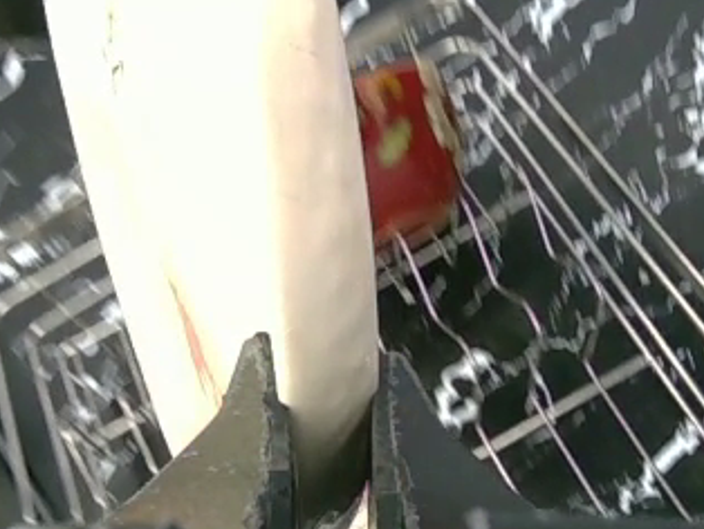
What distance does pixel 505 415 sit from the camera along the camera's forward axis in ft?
1.47

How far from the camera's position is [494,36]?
553mm

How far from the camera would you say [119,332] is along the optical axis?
1.753ft

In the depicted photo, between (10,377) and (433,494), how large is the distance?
1.675 ft

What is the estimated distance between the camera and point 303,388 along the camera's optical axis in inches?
4.39

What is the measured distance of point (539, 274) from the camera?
0.48 metres

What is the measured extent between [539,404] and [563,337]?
0.126 ft

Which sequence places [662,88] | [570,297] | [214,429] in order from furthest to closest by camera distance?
[662,88] > [570,297] > [214,429]

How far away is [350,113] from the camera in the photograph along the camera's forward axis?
106 millimetres

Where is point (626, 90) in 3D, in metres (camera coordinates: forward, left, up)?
(0.512, -0.160, 0.102)

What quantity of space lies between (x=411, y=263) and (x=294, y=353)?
37.9cm

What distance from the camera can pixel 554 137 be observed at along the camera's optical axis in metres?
0.51

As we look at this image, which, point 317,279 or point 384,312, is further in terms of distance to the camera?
point 384,312

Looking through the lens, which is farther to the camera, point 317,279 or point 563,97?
point 563,97

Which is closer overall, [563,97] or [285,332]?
[285,332]

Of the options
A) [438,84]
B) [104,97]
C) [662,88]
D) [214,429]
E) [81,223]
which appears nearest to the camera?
[214,429]

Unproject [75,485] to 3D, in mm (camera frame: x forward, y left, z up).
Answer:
(497, 157, -125)

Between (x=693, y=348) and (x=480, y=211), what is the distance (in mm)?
137

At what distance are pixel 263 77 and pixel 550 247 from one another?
39.9 centimetres

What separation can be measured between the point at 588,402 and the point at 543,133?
16.3cm

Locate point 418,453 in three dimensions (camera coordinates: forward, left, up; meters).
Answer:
(0.095, -0.007, -0.020)

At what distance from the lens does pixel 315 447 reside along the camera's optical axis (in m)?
0.11

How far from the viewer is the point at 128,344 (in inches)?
20.82
